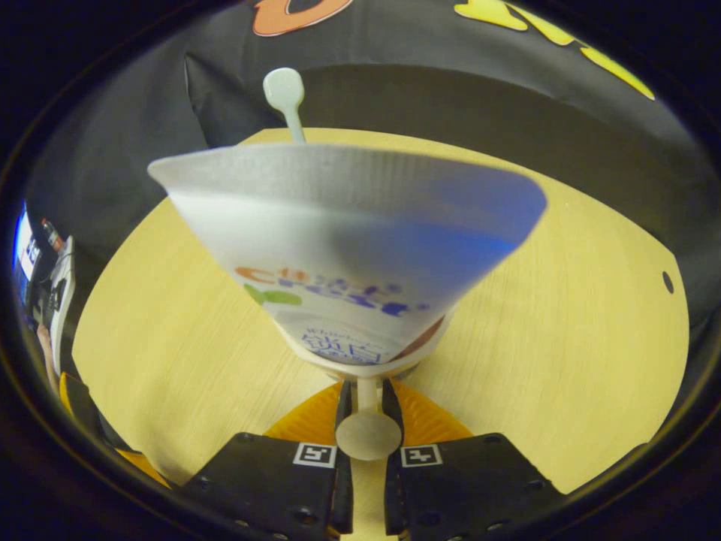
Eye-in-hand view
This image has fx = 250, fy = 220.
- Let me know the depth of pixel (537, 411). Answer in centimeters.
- 13.4 cm from the camera.
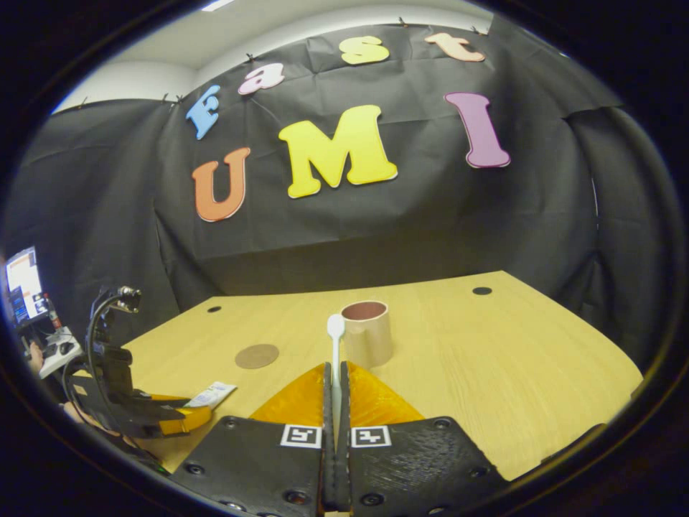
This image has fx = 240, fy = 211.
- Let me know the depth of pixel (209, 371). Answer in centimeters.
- 31.5 cm from the camera.
